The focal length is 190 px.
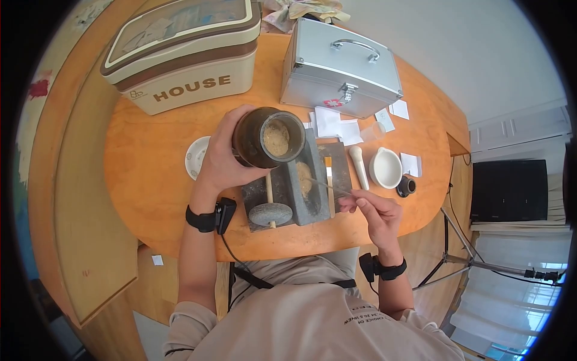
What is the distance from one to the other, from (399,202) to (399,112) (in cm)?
28.2

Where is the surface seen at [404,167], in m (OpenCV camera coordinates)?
(0.319, -0.048, 0.469)

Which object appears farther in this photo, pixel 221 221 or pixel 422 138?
pixel 422 138

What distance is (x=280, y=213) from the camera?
0.29 m

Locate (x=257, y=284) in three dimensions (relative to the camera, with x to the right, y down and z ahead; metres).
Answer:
(-0.092, 0.244, 0.396)

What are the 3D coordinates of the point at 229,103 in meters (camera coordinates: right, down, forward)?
(-0.151, -0.184, 0.377)

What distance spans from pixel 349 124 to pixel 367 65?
0.17 m

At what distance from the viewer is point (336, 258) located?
20.99 inches

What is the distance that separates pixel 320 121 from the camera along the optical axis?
15.93 inches

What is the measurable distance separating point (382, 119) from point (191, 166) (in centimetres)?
50.2

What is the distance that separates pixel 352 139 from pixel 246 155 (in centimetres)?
29.1

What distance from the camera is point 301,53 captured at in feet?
0.84

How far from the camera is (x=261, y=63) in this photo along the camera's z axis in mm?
391

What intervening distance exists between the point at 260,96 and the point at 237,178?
23.2 centimetres

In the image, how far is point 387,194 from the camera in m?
0.45

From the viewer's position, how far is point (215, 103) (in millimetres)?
370

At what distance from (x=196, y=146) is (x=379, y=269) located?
0.45 metres

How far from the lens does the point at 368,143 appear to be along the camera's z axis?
0.46m

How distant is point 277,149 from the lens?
0.709 ft
